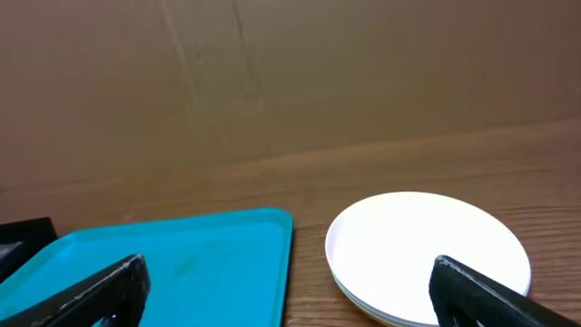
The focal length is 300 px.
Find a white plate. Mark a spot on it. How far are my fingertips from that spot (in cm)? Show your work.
Where the fingertips would meet: at (287, 270), depth: about 9.5 cm
White plate: at (402, 227), depth: about 35.2 cm
Forward = object depth - fingertip depth = 35.2 - 9.5 = 25.7 cm
Right of the fingertips: about 13.8 cm
Down from the fingertips: about 4.3 cm
Straight-line distance = sqrt(forward^2 + right^2 + down^2) = sqrt(25.7^2 + 13.8^2 + 4.3^2) = 29.5 cm
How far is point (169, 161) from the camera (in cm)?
70.4
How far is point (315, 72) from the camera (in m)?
0.562
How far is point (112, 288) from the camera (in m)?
0.076
